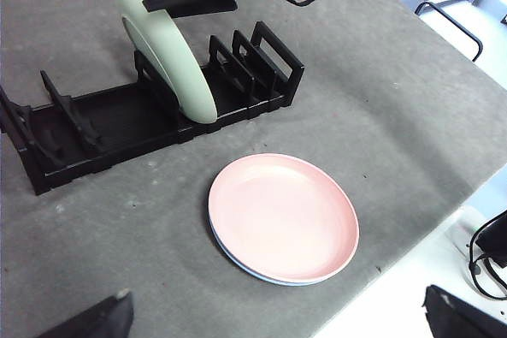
Q1. Fingertips to the pink plate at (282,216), what's the distance? Roughly is fine.
A1. Approximately 40 cm.

